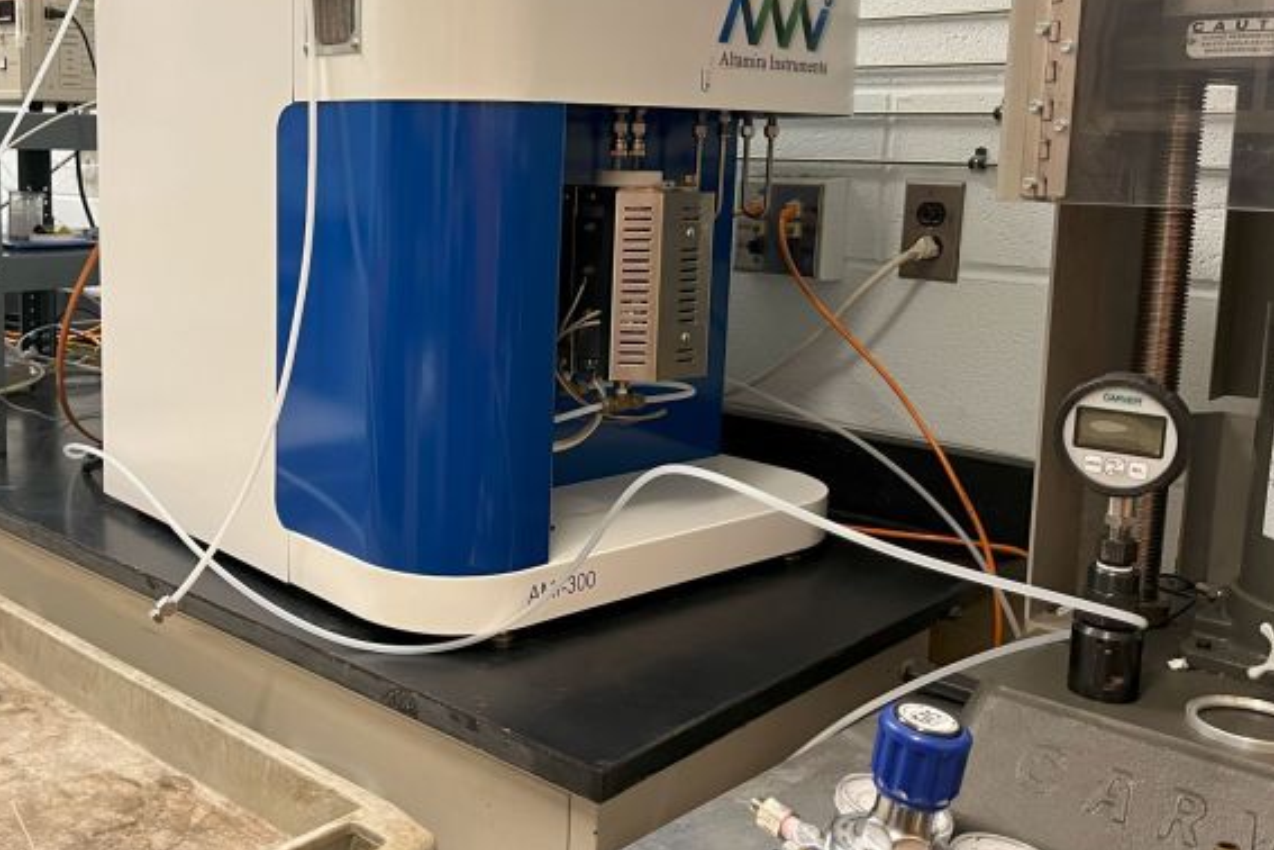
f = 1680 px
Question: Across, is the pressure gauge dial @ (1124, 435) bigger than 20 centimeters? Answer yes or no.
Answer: no

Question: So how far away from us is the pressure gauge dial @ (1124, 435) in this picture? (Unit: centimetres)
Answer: 104.6 centimeters

